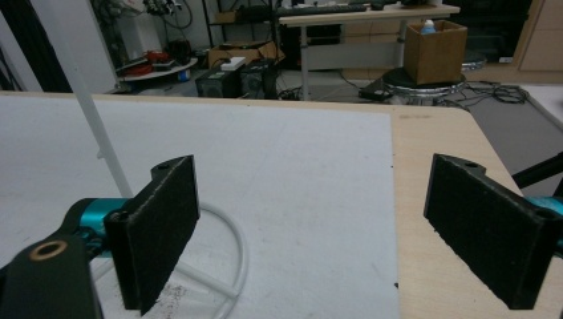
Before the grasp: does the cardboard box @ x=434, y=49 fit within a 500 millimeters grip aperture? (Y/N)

Y

